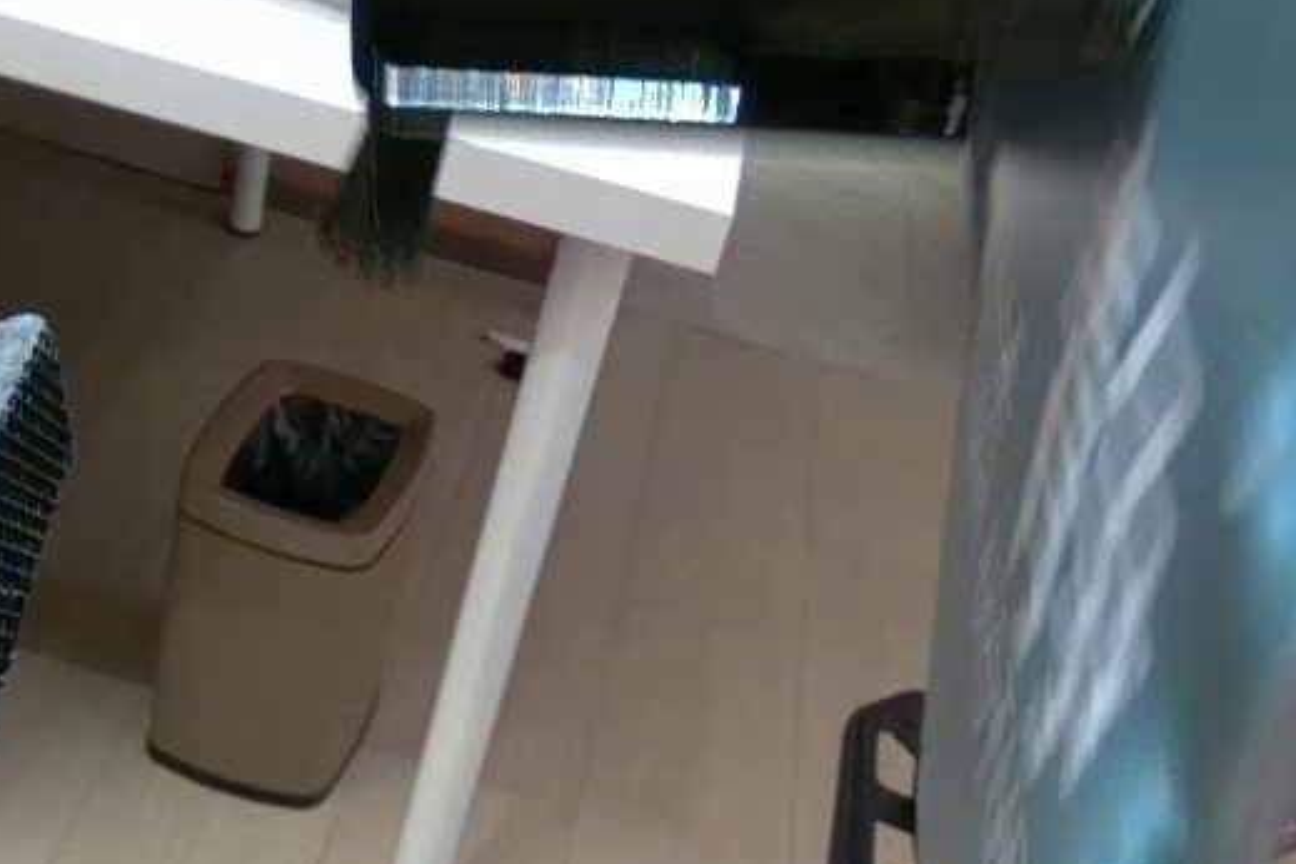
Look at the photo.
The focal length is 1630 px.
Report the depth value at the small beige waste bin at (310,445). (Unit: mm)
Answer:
1296 millimetres
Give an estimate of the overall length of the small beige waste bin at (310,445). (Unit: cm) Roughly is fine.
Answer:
35 centimetres
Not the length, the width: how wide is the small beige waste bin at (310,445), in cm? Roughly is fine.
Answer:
17 centimetres
